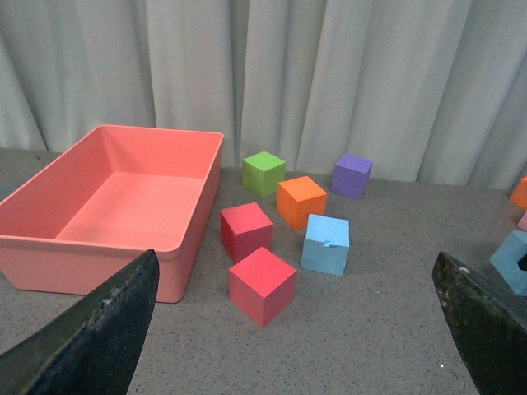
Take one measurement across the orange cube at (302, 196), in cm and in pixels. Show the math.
Real size ≈ 8.1 cm
Edges: (281, 215), (317, 184)
Size in the image = √((317 − 281)² + (215 − 184)²) = 48 px
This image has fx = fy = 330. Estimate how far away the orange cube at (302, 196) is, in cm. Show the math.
Distance from the camera = focal length × real size / size in the image = 330 × 8.1 / 48 = 55.7 cm
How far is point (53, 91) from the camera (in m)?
0.691
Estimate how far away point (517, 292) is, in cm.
45.6
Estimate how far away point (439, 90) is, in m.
0.612
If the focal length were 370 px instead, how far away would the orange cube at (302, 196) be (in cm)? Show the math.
Distance from the camera = focal length × real size / size in the image = 370 × 8.1 / 48 = 62.4 cm
